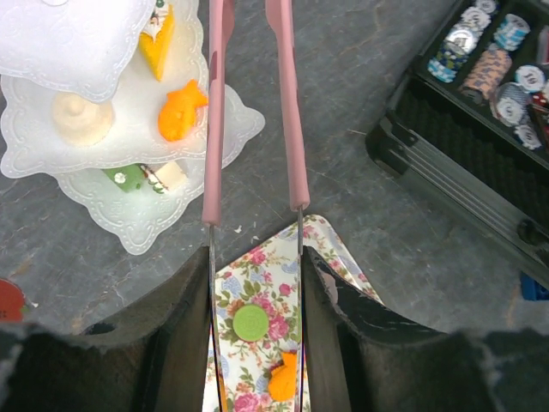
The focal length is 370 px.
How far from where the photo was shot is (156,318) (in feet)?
0.258

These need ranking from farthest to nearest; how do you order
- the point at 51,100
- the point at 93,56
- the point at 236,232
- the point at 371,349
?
the point at 236,232 > the point at 51,100 > the point at 93,56 > the point at 371,349

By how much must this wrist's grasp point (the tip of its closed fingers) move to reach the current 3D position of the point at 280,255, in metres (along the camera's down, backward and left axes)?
(0.045, -0.334, -0.015)

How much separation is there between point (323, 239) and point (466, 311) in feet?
0.700

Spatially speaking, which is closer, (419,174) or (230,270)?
(419,174)

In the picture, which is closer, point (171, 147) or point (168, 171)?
point (171, 147)

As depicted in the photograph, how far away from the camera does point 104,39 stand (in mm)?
241

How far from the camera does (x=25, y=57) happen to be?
23.6 centimetres

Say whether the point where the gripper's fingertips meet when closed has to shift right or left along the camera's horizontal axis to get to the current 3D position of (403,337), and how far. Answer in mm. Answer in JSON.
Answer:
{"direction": "right", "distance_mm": 30}

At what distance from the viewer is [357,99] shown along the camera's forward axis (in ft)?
1.767

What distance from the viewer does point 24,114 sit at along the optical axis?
13.19 inches

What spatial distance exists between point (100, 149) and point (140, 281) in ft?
0.629

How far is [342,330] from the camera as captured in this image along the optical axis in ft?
0.232

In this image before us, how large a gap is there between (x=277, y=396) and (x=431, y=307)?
23.0cm

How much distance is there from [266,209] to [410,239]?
200 mm

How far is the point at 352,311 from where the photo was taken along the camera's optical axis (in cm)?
8.5

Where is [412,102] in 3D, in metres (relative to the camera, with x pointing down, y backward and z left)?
(-0.130, -0.471, -0.172)

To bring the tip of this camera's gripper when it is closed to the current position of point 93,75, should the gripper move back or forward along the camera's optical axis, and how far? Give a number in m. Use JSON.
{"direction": "forward", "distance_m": 0.086}

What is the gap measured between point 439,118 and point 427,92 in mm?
38

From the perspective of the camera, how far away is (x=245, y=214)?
0.492 metres

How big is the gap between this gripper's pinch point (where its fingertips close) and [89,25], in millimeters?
205

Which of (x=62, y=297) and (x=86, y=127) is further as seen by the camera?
(x=62, y=297)

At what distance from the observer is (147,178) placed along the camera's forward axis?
0.447 m

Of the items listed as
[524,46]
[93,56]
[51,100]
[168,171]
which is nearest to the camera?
[93,56]

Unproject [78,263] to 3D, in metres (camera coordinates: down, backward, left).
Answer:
(0.073, -0.458, 0.248)

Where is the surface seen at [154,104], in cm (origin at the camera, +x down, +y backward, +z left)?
(-9.9, -35.8, 11.7)

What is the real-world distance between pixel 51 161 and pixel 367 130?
1.304 ft
